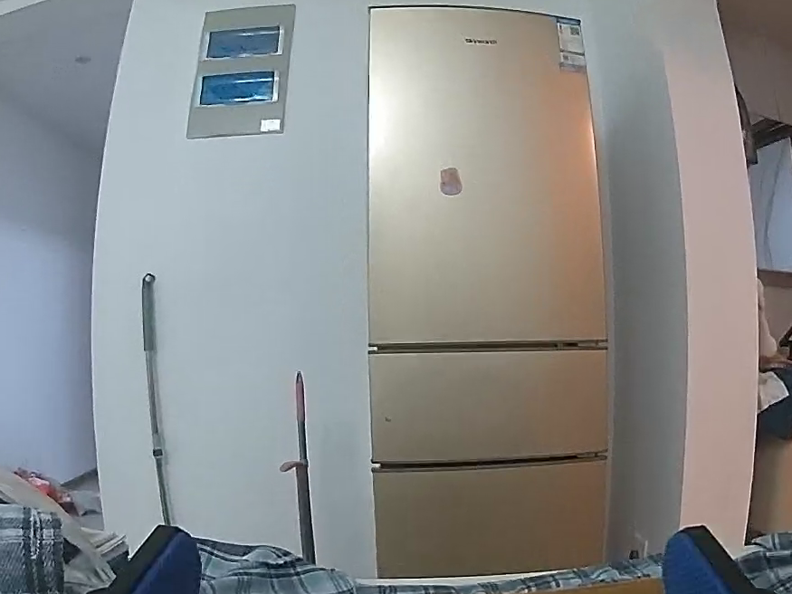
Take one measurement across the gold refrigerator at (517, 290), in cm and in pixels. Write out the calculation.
True size: about 51.4 cm
Opposite edges: (369, 292), (604, 289)
Size in the image = sqrt((604 - 369)^2 + (292 - 289)^2) = 235 px
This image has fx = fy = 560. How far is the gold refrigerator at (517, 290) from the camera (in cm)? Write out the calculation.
Depth = focal length * true size / size in the image = 560 * 51.4 / 235 = 122.5 cm
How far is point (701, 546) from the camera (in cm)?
9.6
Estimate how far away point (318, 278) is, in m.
1.634
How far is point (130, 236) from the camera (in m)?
1.574
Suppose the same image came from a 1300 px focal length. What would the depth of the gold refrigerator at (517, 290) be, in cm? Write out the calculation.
Depth = focal length * true size / size in the image = 1300 * 51.4 / 235 = 284.3 cm
